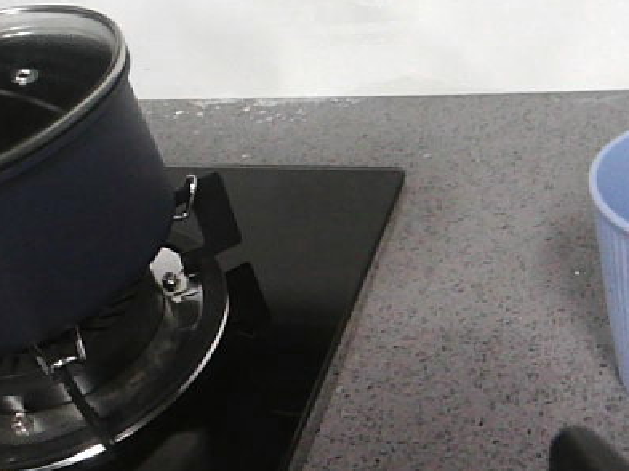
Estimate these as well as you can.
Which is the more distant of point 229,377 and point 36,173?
point 229,377

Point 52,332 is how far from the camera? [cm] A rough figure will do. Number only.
34

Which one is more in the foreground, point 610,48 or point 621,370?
point 621,370

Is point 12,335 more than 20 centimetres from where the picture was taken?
yes

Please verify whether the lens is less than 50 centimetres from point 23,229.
yes

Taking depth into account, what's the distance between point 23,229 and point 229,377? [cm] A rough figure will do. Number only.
13

